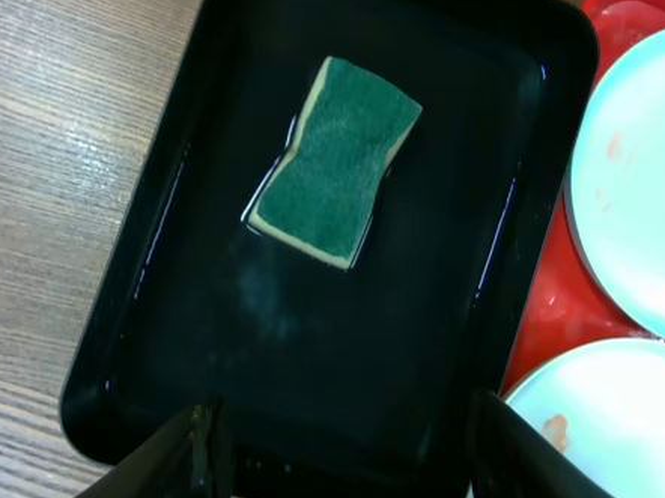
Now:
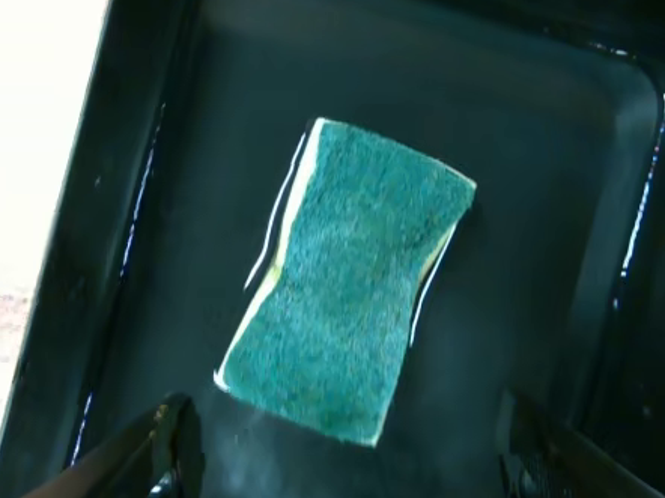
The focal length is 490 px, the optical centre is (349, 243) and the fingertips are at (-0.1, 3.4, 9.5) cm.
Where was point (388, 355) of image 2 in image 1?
[362, 206]
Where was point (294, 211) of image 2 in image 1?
[308, 112]
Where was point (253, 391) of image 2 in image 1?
[277, 219]
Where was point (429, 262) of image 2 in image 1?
[390, 152]
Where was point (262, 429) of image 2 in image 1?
[272, 262]
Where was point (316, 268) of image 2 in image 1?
[321, 147]
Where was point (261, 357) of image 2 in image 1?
[282, 199]
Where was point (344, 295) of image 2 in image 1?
[337, 164]
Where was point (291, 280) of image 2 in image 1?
[303, 155]
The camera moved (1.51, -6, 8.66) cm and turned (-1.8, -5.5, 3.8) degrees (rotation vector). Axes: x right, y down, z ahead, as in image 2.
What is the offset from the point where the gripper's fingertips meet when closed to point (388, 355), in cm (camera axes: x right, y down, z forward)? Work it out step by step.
In image 1: (362, 206)
Lens distortion: small
Corrected for the turn = (362, 206) rotated by (1.8, 5.5, -3.8) degrees = (406, 188)
Parallax in y = 188 − 355 = -167 px
Pixels from centre = 188 − 243 = -55 px
Depth = (focal length × move down − pixels from centre × move ahead) / parallax = (490 × (-6) − (-55) × 8.66) / (-167) = (-2940 − (-476.3)) / (-167) = -2463.7 / (-167) = 14.8 cm
Right of the camera = (x − centre x) × depth / focal length = (388 − 349) × 14.8 / 490 = 1.2 cm
Down from the camera = (y − centre y) × depth / focal length = (355 − 243) × 14.8 / 490 = 3.4 cm
From the fingertips = (right, down, depth) − fingertips = (1.2, 3.4, 14.8) − (-0.1, 3.4, 9.5) = (1.3, 0.0, 5.3) cm
Between the fingers? no
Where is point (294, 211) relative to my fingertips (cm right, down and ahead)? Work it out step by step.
In image 1: (308, 112)
Lens distortion: small
Corrected for the turn = (308, 112) rotated by (1.8, 5.5, -3.8) degrees = (346, 97)
Parallax in y = 97 − 211 = -114 px
Pixels from centre = 97 − 243 = -146 px
Depth = (focal length × move down − pixels from centre × move ahead) / parallax = (490 × (-6) − (-146) × 8.66) / (-114) = (-2940 − (-1264.36)) / (-114) = -1675.64 / (-114) = 14.7 cm
Right of the camera = (x − centre x) × depth / focal length = (294 − 349) × 14.7 / 490 = -1.6 cm
Down from the camera = (y − centre y) × depth / focal length = (211 − 243) × 14.7 / 490 = -1.0 cm
From the fingertips = (right, down, depth) − fingertips = (-1.6, -1.0, 14.7) − (-0.1, 3.4, 9.5) = (-1.5, -4.4, 5.2) cm
Between the fingers? no
